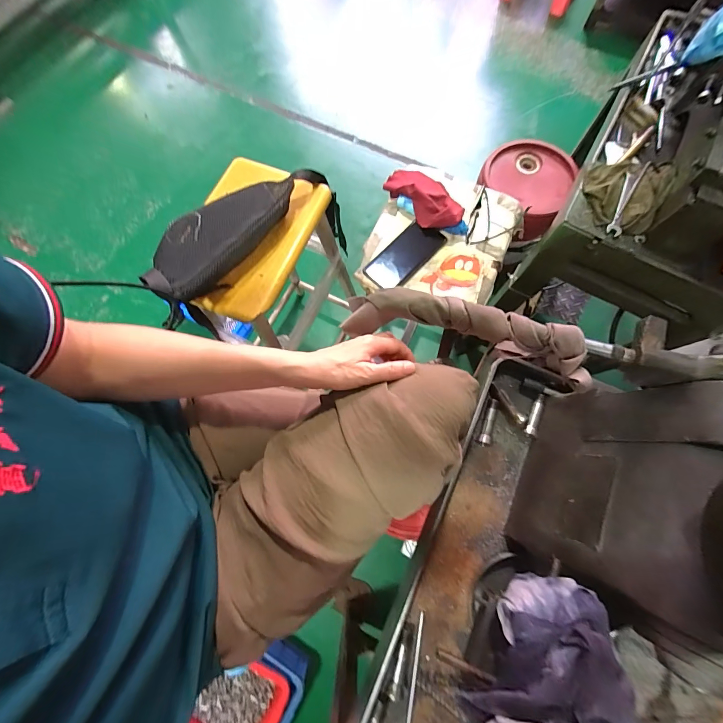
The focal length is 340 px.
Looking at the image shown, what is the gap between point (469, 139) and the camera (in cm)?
208.0

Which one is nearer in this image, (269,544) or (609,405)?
(269,544)

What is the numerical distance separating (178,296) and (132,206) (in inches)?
57.91

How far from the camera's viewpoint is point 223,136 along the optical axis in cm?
159.6

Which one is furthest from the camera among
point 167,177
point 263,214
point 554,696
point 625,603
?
point 167,177

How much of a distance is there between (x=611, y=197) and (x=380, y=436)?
0.645 metres

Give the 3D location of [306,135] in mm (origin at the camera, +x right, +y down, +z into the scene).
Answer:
(-271, -1107, 1653)

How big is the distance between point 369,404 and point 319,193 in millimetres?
506

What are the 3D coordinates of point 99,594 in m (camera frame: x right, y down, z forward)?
(-0.153, 0.137, 0.198)

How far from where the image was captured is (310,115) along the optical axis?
1.816m

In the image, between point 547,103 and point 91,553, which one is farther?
point 547,103

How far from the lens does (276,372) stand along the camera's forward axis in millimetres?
332

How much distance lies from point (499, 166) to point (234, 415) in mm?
1228

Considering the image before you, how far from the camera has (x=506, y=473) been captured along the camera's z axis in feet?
1.751

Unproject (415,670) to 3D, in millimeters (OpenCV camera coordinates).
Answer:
(73, 419, 458)

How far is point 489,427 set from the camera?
54.3cm

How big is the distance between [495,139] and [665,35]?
3.877 ft

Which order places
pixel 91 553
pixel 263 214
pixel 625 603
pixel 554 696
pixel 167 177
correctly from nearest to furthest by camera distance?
1. pixel 91 553
2. pixel 554 696
3. pixel 625 603
4. pixel 263 214
5. pixel 167 177

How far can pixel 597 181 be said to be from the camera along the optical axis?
63.6 cm

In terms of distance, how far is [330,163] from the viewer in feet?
5.383

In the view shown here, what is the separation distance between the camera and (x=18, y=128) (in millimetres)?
1835

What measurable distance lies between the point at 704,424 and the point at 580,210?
49.0cm

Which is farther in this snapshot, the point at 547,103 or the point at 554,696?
the point at 547,103
